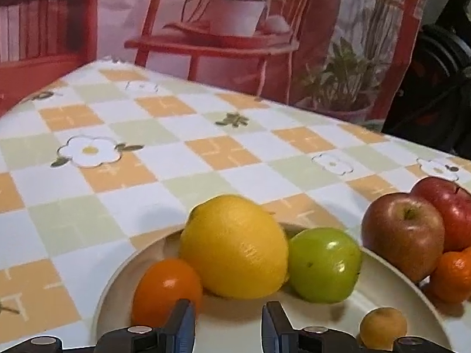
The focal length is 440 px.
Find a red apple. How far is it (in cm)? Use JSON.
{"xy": [402, 227], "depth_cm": 28.9}
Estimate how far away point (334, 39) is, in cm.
115.4
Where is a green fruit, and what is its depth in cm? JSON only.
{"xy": [323, 267], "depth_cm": 25.9}
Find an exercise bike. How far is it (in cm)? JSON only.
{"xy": [434, 111], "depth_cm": 143.2}
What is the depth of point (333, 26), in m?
1.121
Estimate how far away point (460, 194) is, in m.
0.339
